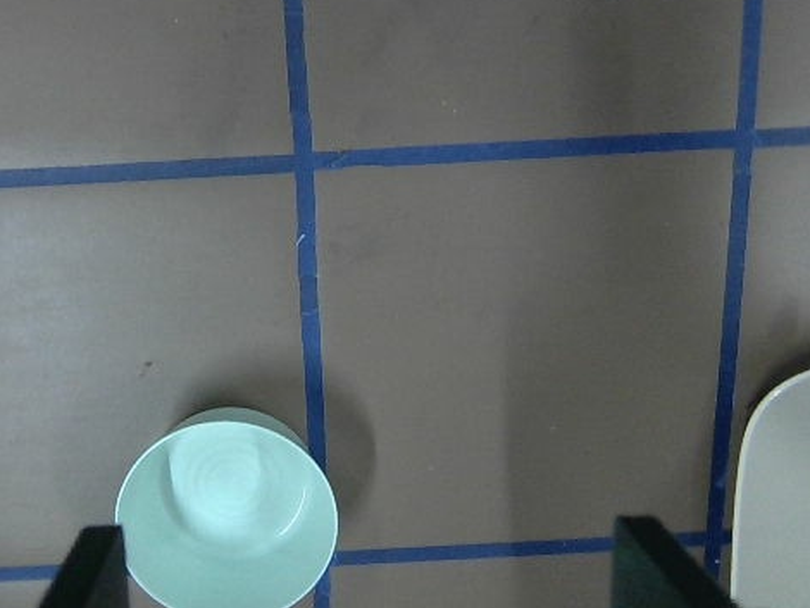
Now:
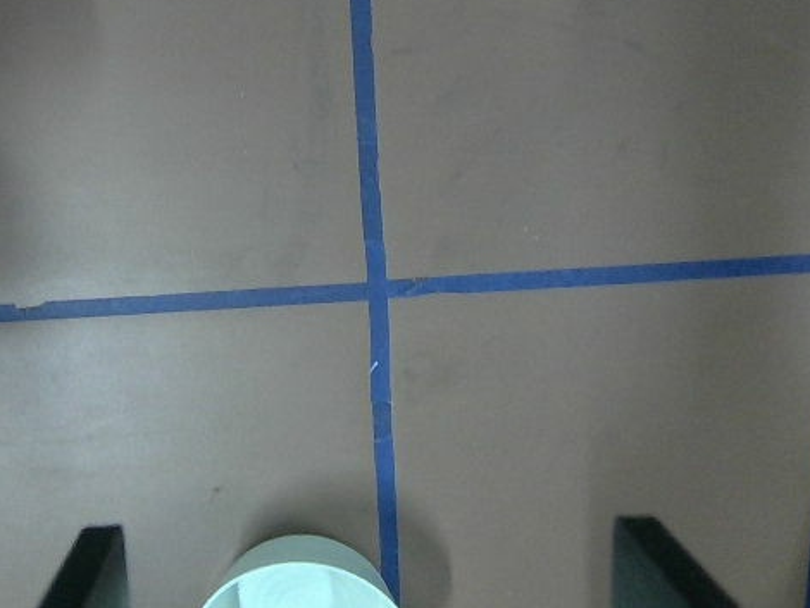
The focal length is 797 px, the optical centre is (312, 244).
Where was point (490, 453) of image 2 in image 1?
[412, 326]
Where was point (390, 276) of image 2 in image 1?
[316, 148]
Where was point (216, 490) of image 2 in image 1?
[147, 362]
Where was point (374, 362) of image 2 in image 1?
[301, 235]
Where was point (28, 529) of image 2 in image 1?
out of view
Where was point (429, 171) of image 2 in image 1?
[353, 44]
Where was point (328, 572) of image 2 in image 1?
[256, 445]
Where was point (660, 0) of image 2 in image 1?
out of view
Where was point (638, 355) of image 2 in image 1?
[552, 229]
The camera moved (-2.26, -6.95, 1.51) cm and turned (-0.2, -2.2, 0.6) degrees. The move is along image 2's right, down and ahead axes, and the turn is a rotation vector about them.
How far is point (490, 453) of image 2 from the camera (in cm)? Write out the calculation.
Same point in image 1: (412, 326)
Lens distortion: small
With the camera's turn undone = (412, 326) rotated by (0.2, 2.2, -0.6) degrees = (444, 322)
Parallax in y = 322 − 453 = -131 px
Pixels from centre = 322 − 244 = 78 px
Depth = (focal length × move down − pixels from centre × move ahead) ÷ parallax = (797 × (-6.95) − 78 × 1.51) ÷ (-131) = (-5539.15 − 117.78) ÷ (-131) = -5656.93 ÷ (-131) = 43.2 cm
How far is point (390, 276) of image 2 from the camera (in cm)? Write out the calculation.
Same point in image 1: (316, 148)
Lens distortion: small
With the camera's turn undone = (316, 148) rotated by (0.2, 2.2, -0.6) degrees = (346, 145)
Parallax in y = 145 − 276 = -131 px
Pixels from centre = 145 − 244 = -99 px
Depth = (focal length × move down − pixels from centre × move ahead) ÷ parallax = (797 × (-6.95) − (-99) × 1.51) ÷ (-131) = (-5539.15 − (-149.49)) ÷ (-131) = -5389.66 ÷ (-131) = 41.1 cm
